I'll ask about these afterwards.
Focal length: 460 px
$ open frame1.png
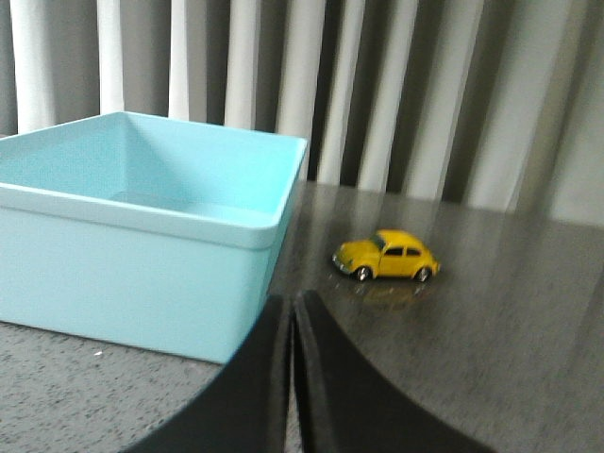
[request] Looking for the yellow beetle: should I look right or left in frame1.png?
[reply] right
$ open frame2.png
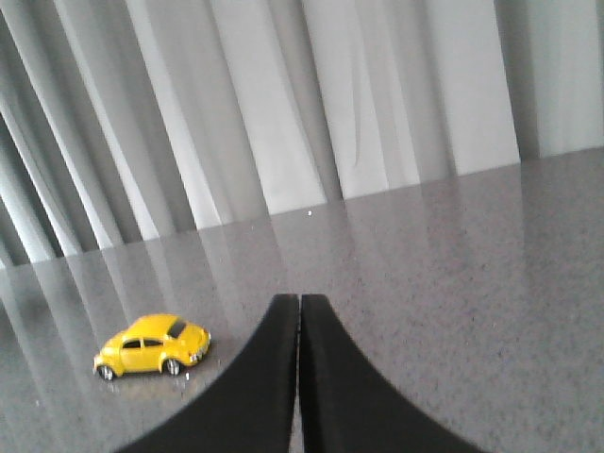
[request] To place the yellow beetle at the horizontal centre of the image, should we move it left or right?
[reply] right
